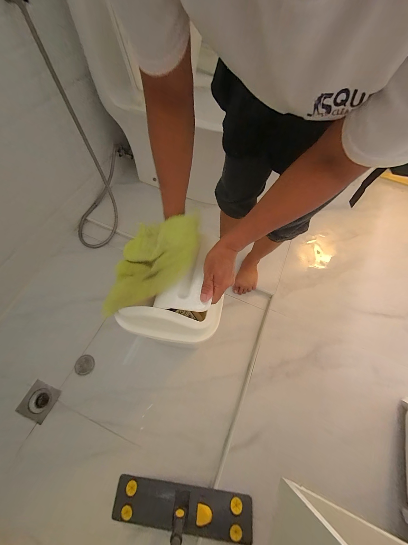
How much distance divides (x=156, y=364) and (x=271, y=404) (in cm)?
44.7

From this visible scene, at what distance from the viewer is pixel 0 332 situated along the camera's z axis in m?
0.82

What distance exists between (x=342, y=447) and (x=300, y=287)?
550mm

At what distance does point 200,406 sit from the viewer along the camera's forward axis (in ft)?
2.46

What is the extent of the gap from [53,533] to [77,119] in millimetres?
1233

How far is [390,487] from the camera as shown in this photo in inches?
23.14

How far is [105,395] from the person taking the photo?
2.395 ft

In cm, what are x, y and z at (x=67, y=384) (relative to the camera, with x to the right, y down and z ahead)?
(-47.6, 39.1, 71.7)

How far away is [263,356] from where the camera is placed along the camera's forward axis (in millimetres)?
766

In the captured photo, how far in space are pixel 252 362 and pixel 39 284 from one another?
0.95 meters

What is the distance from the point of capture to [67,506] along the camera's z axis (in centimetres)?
57.3

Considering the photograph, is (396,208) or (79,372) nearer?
(79,372)

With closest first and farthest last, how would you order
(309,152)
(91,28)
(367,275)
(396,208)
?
(309,152)
(91,28)
(367,275)
(396,208)

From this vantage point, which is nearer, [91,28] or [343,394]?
[91,28]

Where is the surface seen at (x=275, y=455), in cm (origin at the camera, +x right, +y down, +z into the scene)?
(22.5, 58.0, 65.2)

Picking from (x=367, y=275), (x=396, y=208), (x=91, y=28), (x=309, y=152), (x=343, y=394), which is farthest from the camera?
(x=396, y=208)

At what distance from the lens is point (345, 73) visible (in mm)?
165

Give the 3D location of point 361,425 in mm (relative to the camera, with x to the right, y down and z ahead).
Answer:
(522, 506, 680)

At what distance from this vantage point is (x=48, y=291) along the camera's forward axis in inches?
37.03

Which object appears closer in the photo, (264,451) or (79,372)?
(264,451)

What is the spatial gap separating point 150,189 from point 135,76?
601 mm

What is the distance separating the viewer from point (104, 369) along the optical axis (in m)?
0.76

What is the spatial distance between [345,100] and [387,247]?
3.823 ft
